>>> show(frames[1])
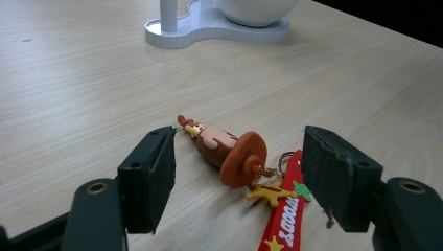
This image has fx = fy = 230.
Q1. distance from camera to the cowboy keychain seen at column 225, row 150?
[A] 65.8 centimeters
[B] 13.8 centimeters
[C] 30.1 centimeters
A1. [B] 13.8 centimeters

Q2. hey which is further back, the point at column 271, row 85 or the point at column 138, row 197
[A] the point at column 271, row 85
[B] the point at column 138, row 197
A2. [A] the point at column 271, row 85

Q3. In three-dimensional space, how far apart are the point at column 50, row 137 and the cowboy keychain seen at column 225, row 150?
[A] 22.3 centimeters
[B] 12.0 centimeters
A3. [B] 12.0 centimeters

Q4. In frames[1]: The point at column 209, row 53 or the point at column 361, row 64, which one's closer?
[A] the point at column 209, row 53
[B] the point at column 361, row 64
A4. [A] the point at column 209, row 53

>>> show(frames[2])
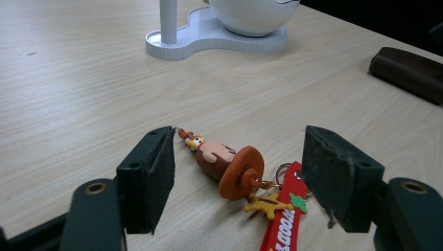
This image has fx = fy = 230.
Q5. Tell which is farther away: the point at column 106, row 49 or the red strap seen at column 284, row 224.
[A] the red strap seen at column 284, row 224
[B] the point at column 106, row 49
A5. [B] the point at column 106, row 49

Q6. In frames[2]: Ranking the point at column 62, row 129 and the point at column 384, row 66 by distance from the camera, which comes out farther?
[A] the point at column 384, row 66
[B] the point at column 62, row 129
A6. [A] the point at column 384, row 66

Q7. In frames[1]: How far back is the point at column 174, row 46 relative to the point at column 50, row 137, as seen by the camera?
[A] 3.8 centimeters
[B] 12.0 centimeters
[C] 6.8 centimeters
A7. [B] 12.0 centimeters

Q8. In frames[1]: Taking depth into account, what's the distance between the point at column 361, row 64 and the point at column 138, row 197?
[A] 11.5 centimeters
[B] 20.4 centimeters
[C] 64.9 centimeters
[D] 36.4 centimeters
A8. [D] 36.4 centimeters

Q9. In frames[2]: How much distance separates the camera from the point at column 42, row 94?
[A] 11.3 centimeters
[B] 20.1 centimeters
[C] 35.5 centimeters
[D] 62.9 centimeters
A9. [B] 20.1 centimeters

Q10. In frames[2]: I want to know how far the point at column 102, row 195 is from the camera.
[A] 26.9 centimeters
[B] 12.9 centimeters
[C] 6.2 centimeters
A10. [C] 6.2 centimeters

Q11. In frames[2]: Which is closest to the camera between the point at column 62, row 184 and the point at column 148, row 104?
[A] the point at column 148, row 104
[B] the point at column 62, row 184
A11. [B] the point at column 62, row 184

